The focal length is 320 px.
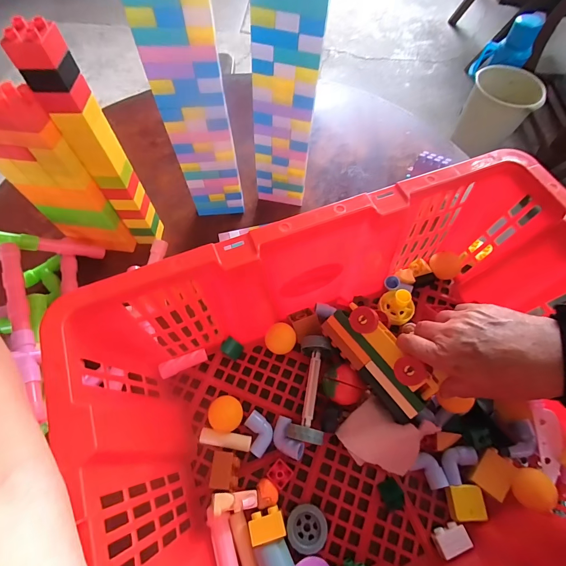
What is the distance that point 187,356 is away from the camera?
38.1 cm

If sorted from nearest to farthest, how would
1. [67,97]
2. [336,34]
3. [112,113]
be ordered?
[67,97] → [112,113] → [336,34]

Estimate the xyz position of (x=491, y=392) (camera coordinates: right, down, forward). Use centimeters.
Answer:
(16.8, 8.8, 26.1)

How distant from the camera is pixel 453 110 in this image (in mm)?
1301

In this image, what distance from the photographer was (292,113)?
0.376m

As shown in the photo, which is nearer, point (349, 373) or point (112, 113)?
point (349, 373)

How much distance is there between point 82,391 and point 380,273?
0.330 meters

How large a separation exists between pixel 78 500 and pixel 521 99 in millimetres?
1473

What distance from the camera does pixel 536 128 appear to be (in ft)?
3.734

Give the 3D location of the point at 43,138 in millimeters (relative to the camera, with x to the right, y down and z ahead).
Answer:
(-221, -133, 298)

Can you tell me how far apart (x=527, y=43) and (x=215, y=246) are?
53.86 inches

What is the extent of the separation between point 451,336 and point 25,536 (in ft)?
0.963

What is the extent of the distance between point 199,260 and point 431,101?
1.485 m

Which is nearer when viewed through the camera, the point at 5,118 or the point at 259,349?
the point at 5,118

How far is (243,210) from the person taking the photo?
0.496 meters

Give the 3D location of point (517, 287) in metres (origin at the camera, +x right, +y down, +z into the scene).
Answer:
(0.264, 0.005, 0.363)

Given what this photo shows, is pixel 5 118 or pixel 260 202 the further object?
pixel 260 202

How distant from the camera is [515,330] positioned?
9.67 inches

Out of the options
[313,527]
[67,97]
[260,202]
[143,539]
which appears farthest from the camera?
[260,202]

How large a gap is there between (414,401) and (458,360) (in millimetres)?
70

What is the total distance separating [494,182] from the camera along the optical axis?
35.0 centimetres

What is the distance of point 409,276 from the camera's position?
419 mm

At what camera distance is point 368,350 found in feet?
1.106
